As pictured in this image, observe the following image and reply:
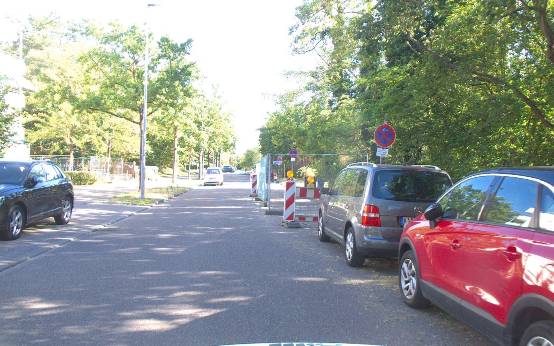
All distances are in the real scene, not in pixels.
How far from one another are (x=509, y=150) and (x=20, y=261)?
1115 cm

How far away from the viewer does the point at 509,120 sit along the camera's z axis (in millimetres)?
12032

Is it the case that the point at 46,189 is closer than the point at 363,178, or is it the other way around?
the point at 363,178

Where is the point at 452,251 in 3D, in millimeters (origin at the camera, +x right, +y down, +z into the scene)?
(1572, 715, 4274)

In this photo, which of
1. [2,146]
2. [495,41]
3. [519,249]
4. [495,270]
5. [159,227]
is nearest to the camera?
[519,249]

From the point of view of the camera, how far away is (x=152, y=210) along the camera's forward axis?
17708mm

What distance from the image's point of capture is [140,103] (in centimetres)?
2449

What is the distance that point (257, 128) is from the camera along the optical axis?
66.2 m

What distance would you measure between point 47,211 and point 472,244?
1001 cm

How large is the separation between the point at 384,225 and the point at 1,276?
18.7 feet

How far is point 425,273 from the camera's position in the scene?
4.96m

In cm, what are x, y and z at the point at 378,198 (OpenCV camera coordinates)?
(147, 40, 706)

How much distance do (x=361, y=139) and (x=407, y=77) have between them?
502 cm

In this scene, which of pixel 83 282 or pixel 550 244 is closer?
pixel 550 244

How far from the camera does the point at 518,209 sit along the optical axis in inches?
137

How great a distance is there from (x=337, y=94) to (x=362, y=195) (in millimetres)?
19464

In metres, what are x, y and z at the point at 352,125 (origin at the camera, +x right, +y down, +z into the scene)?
(3.01, -1.81, 19.88)

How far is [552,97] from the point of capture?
1063cm

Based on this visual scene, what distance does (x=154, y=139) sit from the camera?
7296 cm

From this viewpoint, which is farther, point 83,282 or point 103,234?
point 103,234

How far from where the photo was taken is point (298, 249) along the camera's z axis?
905 centimetres

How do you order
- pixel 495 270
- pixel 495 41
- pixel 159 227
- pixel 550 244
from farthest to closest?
pixel 159 227 → pixel 495 41 → pixel 495 270 → pixel 550 244

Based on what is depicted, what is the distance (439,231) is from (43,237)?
347 inches
